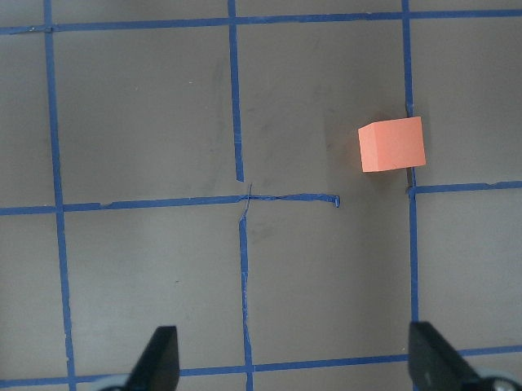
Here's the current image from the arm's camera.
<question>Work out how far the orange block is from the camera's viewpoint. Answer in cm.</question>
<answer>approx. 45.9 cm</answer>
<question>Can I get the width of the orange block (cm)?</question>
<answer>approx. 7.9 cm</answer>
